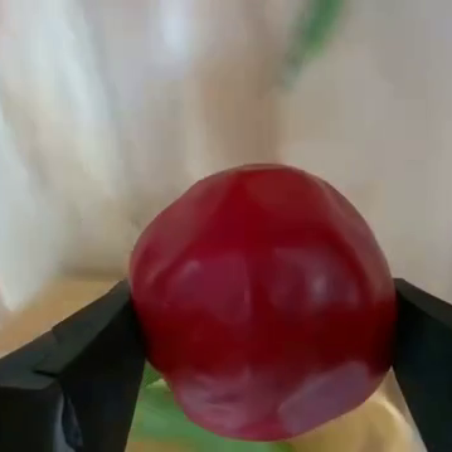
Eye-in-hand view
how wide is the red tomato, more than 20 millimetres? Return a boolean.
true

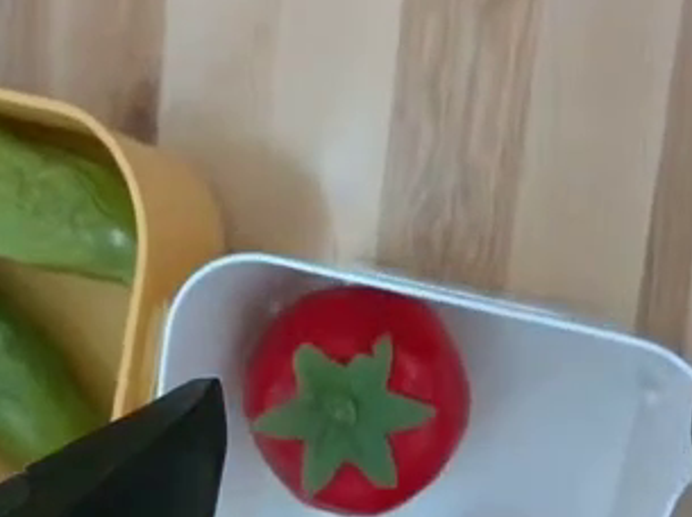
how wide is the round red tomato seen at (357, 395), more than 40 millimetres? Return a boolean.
true

